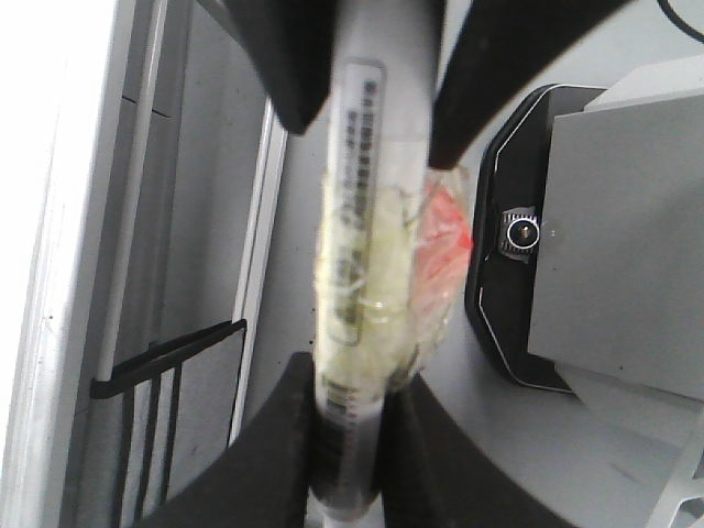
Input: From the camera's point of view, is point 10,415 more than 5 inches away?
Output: yes
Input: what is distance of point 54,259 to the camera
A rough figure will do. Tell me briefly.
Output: The distance between the lens and point 54,259 is 10 inches.
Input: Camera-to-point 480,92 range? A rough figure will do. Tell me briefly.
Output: In camera coordinates, point 480,92 has a depth of 3 inches.
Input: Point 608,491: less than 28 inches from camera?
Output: no
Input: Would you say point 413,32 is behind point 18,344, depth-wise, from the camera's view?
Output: no
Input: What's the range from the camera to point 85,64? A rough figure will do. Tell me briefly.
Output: Point 85,64 is at a depth of 10 inches.
